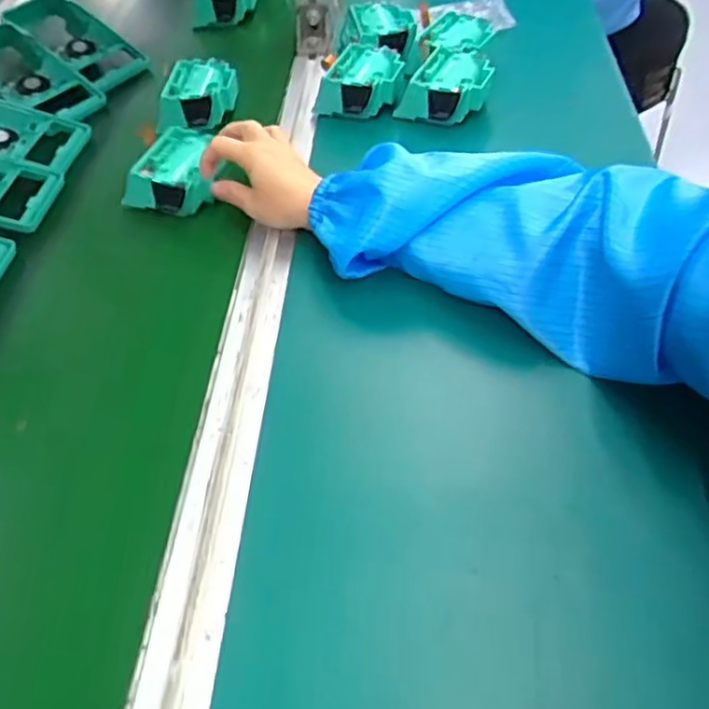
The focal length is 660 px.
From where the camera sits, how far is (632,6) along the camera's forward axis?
3.449ft

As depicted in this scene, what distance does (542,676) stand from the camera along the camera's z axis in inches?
19.65

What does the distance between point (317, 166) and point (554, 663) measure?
1.578 feet

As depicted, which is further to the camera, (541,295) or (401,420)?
(401,420)

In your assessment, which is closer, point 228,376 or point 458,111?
point 228,376

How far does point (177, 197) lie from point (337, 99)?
0.19m

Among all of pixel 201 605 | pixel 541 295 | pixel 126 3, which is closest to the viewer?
pixel 201 605

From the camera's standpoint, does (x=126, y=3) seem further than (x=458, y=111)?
Yes

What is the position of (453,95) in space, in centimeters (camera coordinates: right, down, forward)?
(8.8, -22.9, 58.7)

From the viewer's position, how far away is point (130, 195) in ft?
1.85

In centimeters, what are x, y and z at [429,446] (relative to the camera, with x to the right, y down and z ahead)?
(6.2, 7.6, 55.0)

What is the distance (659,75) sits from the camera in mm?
1148

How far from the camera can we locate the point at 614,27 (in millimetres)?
1052

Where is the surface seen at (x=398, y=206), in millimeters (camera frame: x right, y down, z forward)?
(29, -98, 441)

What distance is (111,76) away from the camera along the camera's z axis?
0.73m

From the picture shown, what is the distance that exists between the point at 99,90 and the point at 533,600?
2.148ft

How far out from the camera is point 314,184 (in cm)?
51.3

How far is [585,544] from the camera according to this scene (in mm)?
518

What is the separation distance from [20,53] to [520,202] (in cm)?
66.9

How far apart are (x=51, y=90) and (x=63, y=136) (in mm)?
76

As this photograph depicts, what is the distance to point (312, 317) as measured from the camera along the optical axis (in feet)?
1.76

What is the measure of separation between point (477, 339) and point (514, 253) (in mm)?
86

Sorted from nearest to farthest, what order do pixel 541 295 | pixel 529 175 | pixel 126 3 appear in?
pixel 541 295
pixel 529 175
pixel 126 3
